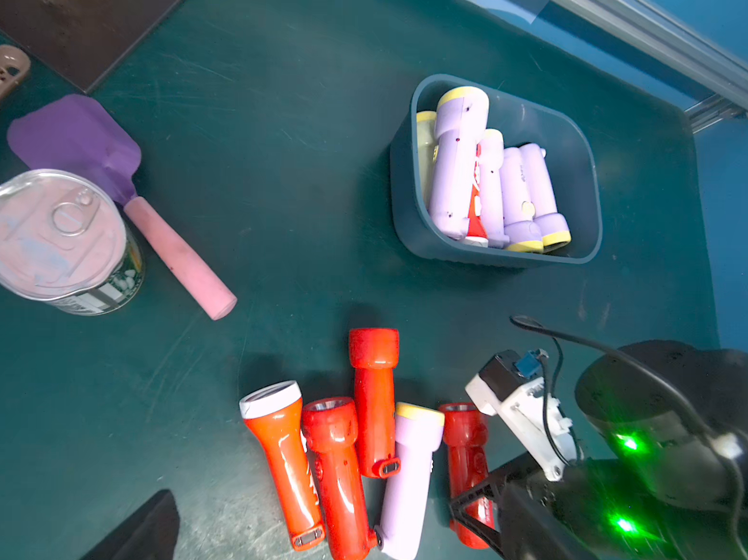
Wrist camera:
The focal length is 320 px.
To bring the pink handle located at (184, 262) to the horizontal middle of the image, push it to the right.
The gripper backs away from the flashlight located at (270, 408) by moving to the right.
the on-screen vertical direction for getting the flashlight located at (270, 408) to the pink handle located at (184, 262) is up
